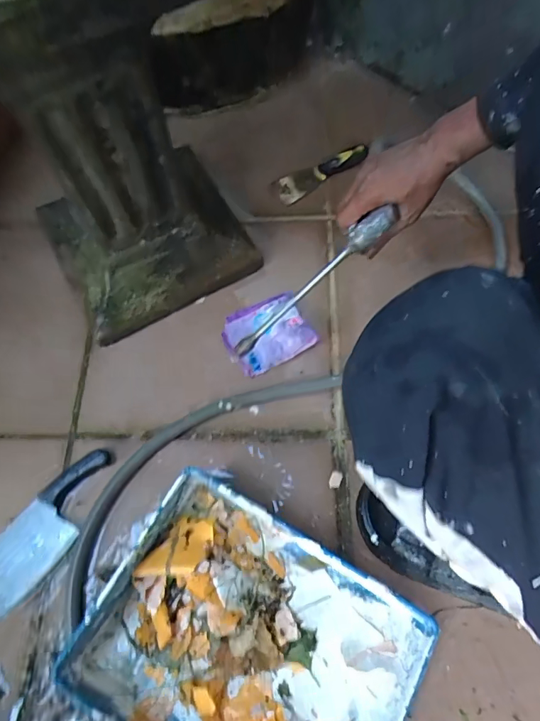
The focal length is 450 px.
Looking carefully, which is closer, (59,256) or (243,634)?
(243,634)

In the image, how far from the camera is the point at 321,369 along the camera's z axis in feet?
2.337

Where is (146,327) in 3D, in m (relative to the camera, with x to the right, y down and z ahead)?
(-0.202, -0.054, 0.737)

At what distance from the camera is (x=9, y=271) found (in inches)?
31.17

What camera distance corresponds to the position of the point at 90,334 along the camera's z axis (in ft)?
2.356

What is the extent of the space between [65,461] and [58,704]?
0.305 m

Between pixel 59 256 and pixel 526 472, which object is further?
pixel 59 256

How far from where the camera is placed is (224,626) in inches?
20.41

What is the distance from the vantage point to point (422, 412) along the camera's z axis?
241 millimetres

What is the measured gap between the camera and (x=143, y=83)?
1.753 feet

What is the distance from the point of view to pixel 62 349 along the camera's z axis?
75.4cm

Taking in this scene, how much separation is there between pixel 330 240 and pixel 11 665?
0.784m

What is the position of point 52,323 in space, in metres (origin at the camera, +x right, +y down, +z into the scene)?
(-0.369, -0.062, 0.765)

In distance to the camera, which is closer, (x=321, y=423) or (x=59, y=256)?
(x=321, y=423)

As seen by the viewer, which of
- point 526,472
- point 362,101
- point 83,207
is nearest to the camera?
point 526,472

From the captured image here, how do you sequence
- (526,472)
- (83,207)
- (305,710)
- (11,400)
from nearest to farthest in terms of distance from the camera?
(526,472) < (305,710) < (83,207) < (11,400)

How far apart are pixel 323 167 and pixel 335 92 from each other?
0.226 metres

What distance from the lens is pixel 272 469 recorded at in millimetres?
640

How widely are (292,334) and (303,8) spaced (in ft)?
1.985

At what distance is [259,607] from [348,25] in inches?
41.46

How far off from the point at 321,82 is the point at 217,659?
103.0cm

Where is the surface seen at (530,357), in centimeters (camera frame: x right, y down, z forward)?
(13.7, -0.1, 23.5)

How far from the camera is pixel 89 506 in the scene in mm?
627
